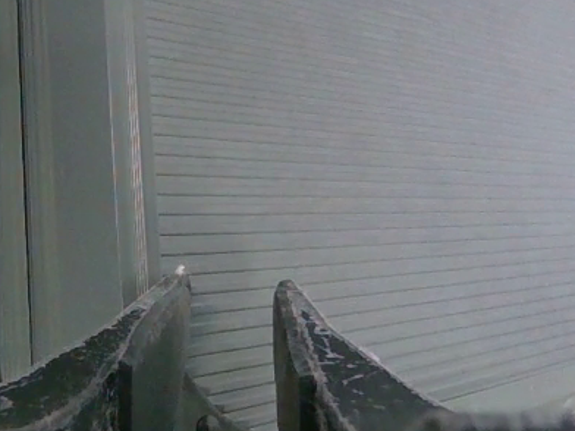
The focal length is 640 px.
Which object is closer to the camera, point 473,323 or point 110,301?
point 110,301

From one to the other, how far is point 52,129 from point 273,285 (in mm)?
70

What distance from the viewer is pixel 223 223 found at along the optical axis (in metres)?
0.164

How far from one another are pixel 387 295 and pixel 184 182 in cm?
7.7

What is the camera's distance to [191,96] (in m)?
0.163

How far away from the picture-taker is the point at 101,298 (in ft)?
0.476

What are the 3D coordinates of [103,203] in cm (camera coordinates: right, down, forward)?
(-4.3, -0.3, 14.6)

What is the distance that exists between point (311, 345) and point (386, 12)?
14.8 cm

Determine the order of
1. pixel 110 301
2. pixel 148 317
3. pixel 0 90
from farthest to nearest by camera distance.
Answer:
1. pixel 0 90
2. pixel 110 301
3. pixel 148 317

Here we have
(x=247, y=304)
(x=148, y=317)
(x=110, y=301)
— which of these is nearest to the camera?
(x=148, y=317)

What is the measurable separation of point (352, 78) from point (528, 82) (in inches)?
3.98

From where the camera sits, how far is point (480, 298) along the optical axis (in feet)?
0.749

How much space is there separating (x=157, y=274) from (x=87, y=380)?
0.221ft

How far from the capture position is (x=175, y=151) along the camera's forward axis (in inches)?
6.23

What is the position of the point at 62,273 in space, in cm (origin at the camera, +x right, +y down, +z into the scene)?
(-5.3, 1.4, 14.7)

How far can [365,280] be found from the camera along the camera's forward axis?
0.194 meters

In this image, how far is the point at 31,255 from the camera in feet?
0.532

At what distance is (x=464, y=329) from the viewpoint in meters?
0.220

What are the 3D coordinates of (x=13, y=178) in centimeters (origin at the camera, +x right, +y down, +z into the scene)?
(-7.8, -1.1, 17.6)

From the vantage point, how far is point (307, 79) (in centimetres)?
18.9

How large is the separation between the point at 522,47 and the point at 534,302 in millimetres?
104

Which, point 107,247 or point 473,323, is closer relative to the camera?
point 107,247
